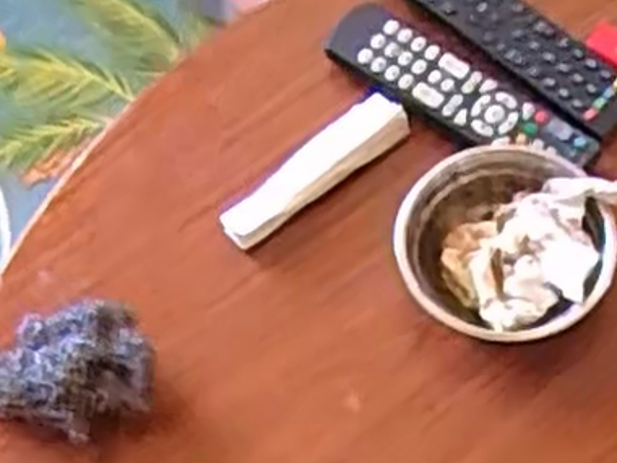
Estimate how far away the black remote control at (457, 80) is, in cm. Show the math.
Opposite edges: (340, 19), (583, 167)
Real size across the view ≈ 18.2 cm
Size in pixels = √((583 − 340)² + (167 − 19)²) = 285 px
Focal length ≈ 1110 px
Distance = focal length × real size / size in pixels = 1110 × 18.2 / 285 = 70.9 cm
